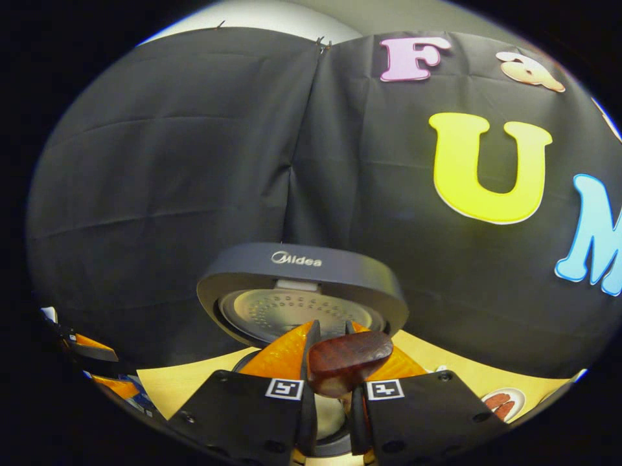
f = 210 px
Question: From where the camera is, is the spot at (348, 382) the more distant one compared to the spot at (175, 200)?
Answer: No

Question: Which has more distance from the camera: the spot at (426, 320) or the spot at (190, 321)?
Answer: The spot at (190, 321)

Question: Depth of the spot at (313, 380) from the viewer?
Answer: Approximately 61 mm

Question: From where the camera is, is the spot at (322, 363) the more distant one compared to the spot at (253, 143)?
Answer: No

